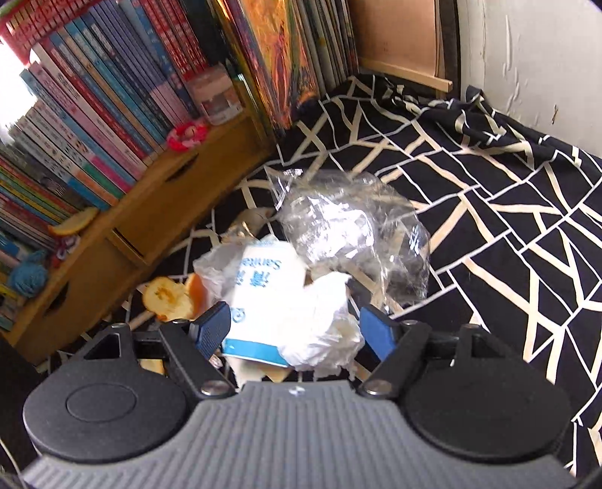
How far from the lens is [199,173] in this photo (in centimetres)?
34.1

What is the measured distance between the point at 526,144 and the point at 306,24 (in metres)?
0.329

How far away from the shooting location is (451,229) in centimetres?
23.9

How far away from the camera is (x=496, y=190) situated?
250mm

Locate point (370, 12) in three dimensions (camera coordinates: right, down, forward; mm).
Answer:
(107, -334, 302)

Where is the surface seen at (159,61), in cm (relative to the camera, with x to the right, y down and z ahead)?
(-17.2, -22.2, 26.7)

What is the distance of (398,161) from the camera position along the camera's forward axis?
31.6cm

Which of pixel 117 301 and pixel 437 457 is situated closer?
pixel 437 457

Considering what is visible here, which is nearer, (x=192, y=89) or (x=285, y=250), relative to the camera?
(x=285, y=250)

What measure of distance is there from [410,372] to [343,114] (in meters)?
0.376

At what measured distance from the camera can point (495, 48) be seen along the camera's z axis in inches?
8.78

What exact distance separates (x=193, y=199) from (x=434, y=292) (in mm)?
303

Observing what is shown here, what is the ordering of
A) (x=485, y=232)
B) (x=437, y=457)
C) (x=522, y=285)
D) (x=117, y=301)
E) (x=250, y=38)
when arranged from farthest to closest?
(x=117, y=301)
(x=250, y=38)
(x=485, y=232)
(x=522, y=285)
(x=437, y=457)

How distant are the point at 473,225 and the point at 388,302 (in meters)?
0.118

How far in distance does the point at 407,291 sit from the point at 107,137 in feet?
1.134

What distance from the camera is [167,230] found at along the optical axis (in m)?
0.339

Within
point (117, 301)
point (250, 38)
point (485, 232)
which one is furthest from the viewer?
point (117, 301)

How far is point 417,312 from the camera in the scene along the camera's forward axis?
204 mm

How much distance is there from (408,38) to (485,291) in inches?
13.49

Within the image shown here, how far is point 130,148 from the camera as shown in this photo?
28.5 centimetres

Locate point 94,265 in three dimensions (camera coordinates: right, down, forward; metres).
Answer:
(-0.241, 0.032, 0.269)

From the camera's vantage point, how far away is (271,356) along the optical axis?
0.190m
